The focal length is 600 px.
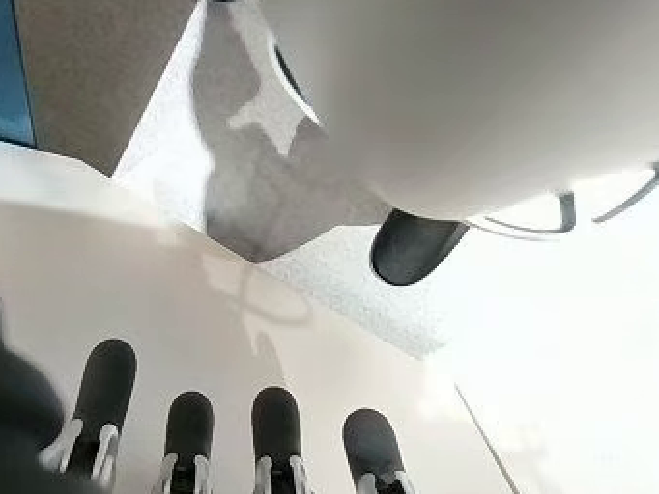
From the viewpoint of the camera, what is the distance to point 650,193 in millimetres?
668

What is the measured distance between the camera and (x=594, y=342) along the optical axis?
0.665 metres

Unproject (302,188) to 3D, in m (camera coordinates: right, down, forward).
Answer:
(-0.030, -0.061, 0.651)

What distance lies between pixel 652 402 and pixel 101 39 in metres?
0.666

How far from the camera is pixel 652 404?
664mm

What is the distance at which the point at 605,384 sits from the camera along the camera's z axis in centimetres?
66.4

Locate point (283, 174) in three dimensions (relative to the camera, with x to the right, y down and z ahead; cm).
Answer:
(-5.1, -7.6, 65.1)

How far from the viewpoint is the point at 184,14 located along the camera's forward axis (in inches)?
24.93

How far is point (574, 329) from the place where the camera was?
2.184 feet

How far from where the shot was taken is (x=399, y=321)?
66.3 centimetres

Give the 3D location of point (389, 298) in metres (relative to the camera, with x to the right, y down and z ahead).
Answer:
(0.060, 0.056, 0.661)

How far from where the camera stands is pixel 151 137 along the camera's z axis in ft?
2.125

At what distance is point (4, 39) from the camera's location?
1.291 feet

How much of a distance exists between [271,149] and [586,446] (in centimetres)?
43.4

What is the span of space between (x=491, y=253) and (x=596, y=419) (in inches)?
7.53
